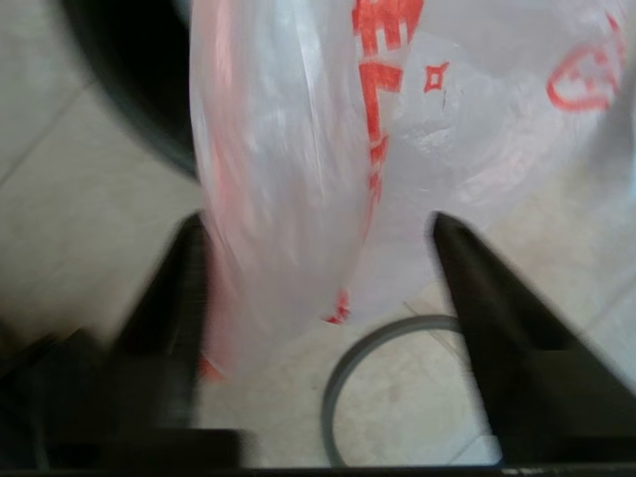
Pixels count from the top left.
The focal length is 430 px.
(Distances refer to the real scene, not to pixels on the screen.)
Straight-line distance, the spot at pixel [99, 191] to the spot at pixel [618, 233]: 59.1 cm.
The image puts the spot at pixel [60, 286] at a depth of 46.0 cm.
The spot at pixel [24, 405] is at a depth of 32.7 cm.
Of the spot at pixel [337, 448] and the spot at pixel [71, 95], the camera is closer to the spot at pixel [71, 95].
Going straight from the spot at pixel [337, 448] to the spot at pixel [394, 357] covers 13.4 cm.
Looking through the camera, the spot at pixel [618, 233] is about 50.9 cm away.
The camera is separated from the spot at pixel [99, 191] by 45.0 cm.
